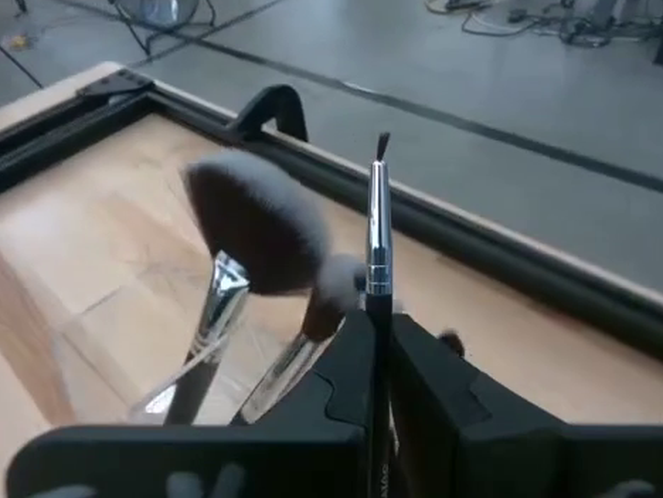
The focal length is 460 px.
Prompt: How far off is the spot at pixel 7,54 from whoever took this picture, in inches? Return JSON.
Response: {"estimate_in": 109.9}

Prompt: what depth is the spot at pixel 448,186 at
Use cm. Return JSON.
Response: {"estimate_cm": 164.2}

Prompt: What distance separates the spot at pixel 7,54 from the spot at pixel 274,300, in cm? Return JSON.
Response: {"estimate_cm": 338.4}

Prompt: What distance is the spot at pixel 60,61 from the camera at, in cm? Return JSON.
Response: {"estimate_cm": 273.2}

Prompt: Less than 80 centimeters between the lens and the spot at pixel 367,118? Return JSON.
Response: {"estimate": false}

